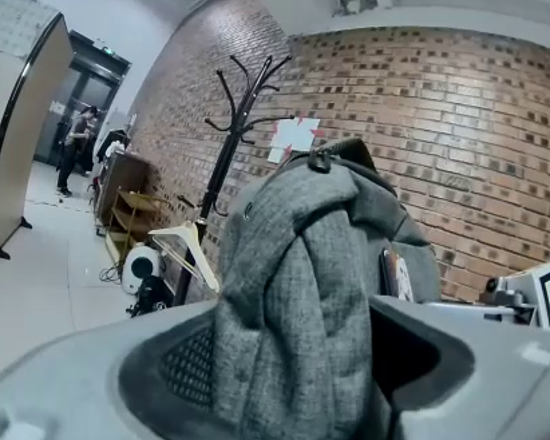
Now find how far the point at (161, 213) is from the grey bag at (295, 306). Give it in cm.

228.4

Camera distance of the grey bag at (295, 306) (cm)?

7.0

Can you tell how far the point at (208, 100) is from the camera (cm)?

185.6

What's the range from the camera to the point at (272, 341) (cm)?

7.3

